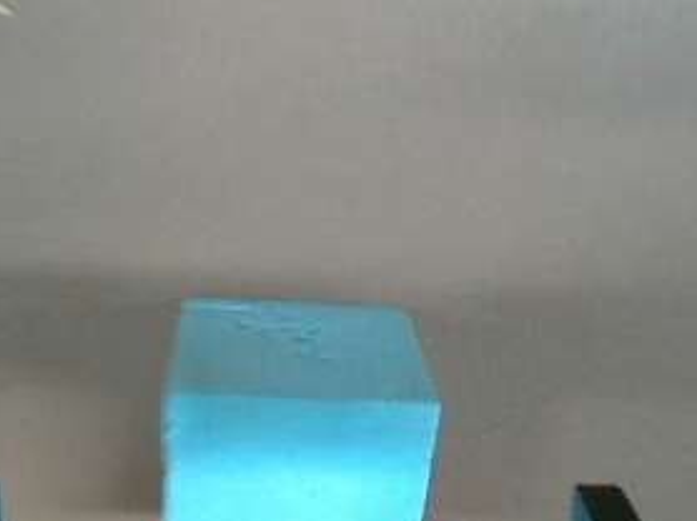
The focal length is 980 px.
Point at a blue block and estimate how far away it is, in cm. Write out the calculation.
Position in the image: (299, 409)
Edges: (166, 456), (429, 472)
Size in pixels = sqrt((429 - 166)**2 + (472 - 456)**2) = 263 px
Actual size ~ 5.7 cm
Depth = focal length * actual size / size in pixels = 980 * 5.7 / 263 = 21.2 cm
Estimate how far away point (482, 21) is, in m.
0.249
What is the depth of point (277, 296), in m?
0.264
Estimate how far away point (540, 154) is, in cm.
25.9
